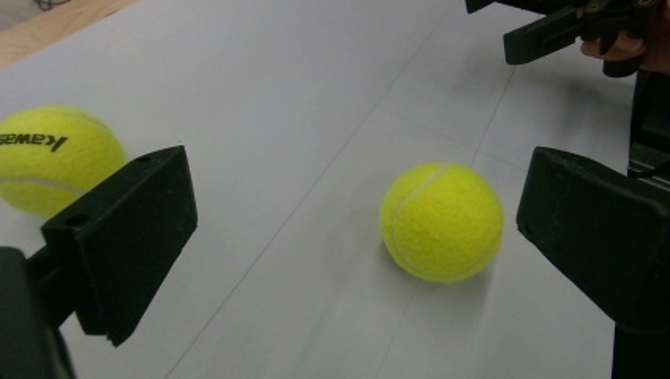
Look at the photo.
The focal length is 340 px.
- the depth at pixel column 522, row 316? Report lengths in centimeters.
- About 20.0 cm
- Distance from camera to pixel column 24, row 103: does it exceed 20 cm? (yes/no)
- Yes
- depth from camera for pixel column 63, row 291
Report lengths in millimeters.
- About 58 mm
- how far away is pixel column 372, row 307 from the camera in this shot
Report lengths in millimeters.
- About 198 mm
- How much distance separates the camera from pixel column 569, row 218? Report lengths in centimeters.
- About 7.7 cm
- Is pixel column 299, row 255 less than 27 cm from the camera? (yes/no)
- Yes
